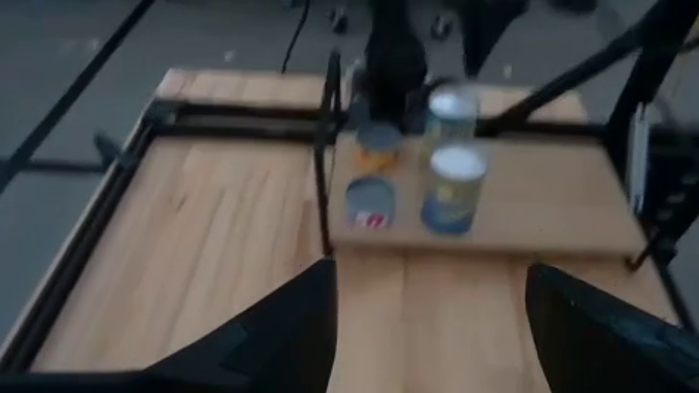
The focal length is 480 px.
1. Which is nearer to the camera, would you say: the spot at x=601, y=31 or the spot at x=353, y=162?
the spot at x=353, y=162
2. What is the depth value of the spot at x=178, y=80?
0.88m
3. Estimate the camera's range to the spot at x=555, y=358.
0.09m
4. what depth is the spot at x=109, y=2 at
2.97m
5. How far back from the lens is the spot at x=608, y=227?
0.58m
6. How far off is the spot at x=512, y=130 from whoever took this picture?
0.73m
